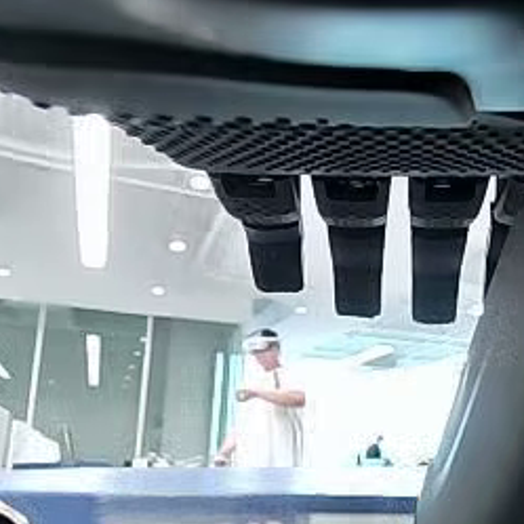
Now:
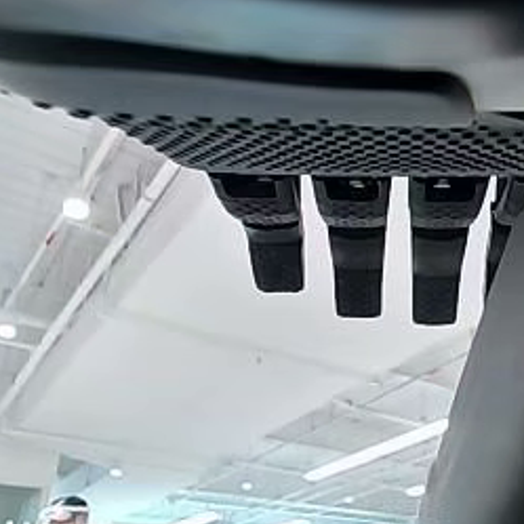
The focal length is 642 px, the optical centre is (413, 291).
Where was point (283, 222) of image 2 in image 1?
on the gripper
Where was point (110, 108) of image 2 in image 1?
on the gripper
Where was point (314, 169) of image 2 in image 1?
on the gripper
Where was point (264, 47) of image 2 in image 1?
on the gripper
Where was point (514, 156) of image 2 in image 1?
on the gripper
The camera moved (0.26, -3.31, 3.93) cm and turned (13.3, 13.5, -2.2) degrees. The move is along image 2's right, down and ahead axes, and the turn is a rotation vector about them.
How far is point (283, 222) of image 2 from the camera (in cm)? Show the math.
In image 1: it moves with the camera, so can't triangulate
Depth by eye ≈ 15.3 cm
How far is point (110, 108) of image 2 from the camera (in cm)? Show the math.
In image 1: it moves with the camera, so can't triangulate
Depth by eye ≈ 7.0 cm
